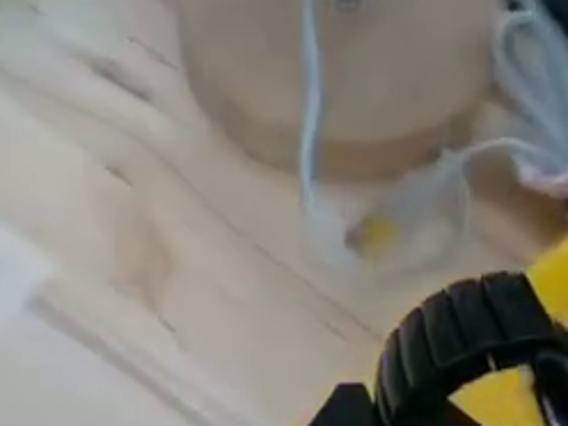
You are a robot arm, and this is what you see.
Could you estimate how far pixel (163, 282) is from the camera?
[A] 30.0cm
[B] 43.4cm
A
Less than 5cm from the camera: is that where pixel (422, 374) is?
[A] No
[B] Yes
A
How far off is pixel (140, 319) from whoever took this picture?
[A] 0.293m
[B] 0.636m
A
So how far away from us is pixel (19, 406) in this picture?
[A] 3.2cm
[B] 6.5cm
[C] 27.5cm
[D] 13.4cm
C
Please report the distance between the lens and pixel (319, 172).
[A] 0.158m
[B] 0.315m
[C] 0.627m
B
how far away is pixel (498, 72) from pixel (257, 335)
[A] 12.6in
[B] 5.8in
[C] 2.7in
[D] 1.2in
B
